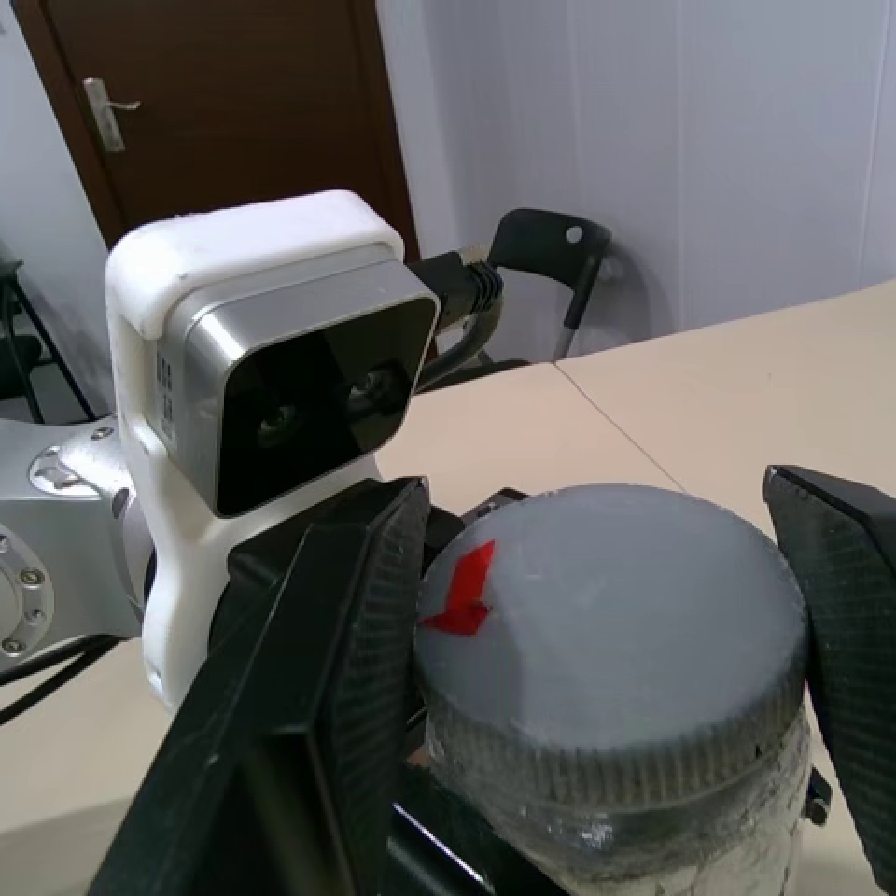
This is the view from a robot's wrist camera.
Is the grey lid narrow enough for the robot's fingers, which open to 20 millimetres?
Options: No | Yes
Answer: No
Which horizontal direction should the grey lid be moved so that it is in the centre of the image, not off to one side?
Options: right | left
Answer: left
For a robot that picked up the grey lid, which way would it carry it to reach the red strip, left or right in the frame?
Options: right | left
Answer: left
